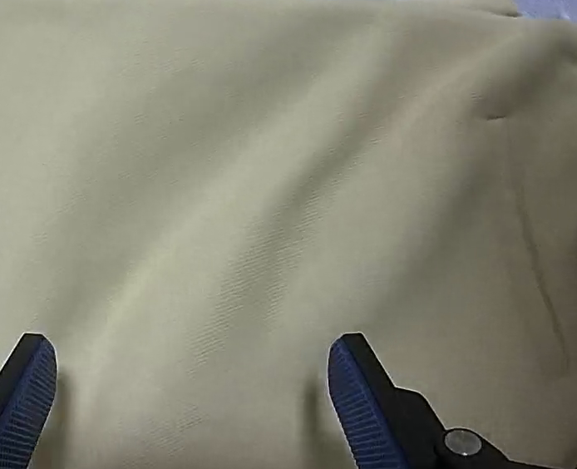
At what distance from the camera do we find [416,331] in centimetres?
17.6

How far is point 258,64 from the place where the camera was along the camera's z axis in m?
0.20

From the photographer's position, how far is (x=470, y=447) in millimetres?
82

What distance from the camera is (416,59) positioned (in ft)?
0.69

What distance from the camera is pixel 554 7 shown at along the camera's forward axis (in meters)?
0.34
